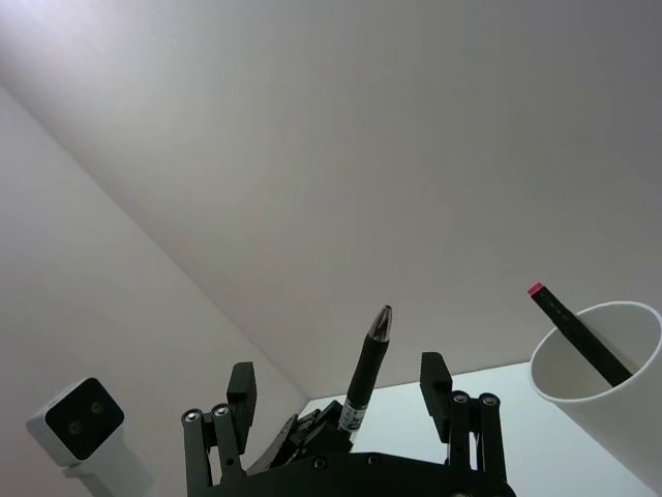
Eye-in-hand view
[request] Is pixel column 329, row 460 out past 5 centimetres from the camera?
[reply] Yes
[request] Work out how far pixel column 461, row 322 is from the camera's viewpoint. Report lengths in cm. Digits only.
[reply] 52.8
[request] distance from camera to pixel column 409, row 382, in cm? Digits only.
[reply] 67.1
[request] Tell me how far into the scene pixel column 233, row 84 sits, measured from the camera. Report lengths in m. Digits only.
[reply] 0.478
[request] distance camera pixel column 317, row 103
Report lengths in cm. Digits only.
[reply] 43.4
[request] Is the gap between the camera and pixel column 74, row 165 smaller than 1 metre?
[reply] Yes
